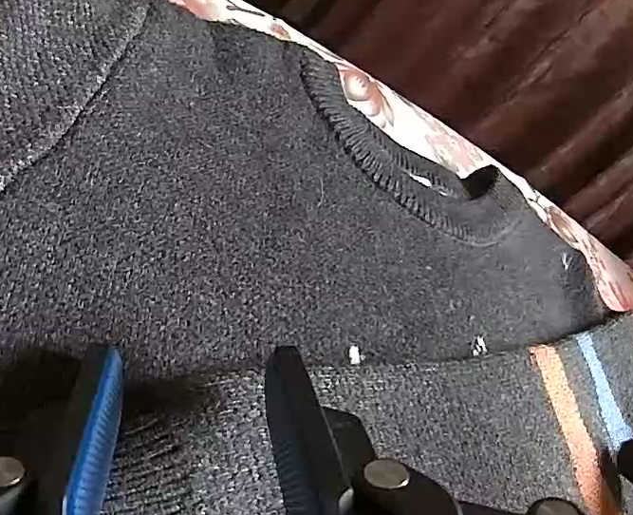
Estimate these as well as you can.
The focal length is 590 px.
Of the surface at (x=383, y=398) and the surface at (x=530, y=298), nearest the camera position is the surface at (x=383, y=398).
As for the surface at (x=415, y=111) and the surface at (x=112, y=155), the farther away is the surface at (x=415, y=111).
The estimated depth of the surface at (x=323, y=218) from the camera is 0.214 m.
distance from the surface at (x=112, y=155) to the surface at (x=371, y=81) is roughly 0.226 m
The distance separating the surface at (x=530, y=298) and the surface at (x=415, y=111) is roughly 0.144 m.
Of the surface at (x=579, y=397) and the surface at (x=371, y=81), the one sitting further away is the surface at (x=371, y=81).
